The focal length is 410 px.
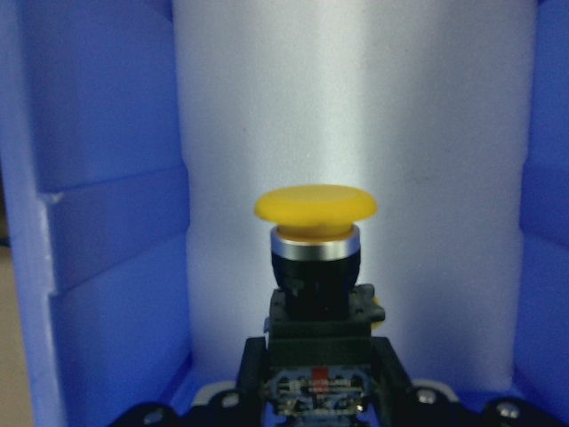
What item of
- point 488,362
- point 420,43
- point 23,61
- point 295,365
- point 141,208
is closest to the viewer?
point 23,61

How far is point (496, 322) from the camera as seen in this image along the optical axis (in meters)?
0.230

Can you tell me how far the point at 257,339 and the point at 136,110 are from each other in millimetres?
110

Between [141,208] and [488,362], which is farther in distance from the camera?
[488,362]

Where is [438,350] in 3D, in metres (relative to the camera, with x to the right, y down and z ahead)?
(0.088, 0.077, 0.236)

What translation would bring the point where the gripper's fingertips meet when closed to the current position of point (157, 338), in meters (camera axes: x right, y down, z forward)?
(-0.075, 0.003, 0.043)

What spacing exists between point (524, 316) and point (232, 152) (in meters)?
0.179

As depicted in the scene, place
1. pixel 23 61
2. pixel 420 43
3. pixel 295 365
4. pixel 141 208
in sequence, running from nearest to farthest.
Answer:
pixel 23 61 < pixel 295 365 < pixel 141 208 < pixel 420 43

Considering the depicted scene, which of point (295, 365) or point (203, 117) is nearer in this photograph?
point (295, 365)

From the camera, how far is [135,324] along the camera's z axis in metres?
0.182

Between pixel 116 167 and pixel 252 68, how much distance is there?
94 millimetres

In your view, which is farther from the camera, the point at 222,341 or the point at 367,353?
the point at 222,341

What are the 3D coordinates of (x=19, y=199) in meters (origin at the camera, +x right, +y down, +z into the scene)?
(-0.080, -0.005, 0.124)

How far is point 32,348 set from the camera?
13.2 centimetres

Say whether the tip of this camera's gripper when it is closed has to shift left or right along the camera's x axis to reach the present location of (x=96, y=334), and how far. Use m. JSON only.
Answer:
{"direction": "left", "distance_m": 0.083}

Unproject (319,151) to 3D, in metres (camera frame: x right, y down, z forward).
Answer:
(0.018, -0.034, 0.221)

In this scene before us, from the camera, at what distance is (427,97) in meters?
0.212

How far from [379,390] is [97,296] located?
0.106 metres

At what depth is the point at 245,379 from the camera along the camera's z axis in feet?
0.414

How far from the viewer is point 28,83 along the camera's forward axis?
11.9 cm

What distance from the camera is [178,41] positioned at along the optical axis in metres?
0.217

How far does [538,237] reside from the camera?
0.206 meters

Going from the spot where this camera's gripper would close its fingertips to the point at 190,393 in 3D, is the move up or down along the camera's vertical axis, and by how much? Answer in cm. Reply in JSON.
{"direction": "down", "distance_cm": 4.6}

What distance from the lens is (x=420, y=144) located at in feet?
0.709

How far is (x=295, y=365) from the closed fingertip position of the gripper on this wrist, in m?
0.026

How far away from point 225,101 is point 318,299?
0.424ft

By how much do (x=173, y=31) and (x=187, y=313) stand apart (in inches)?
6.07
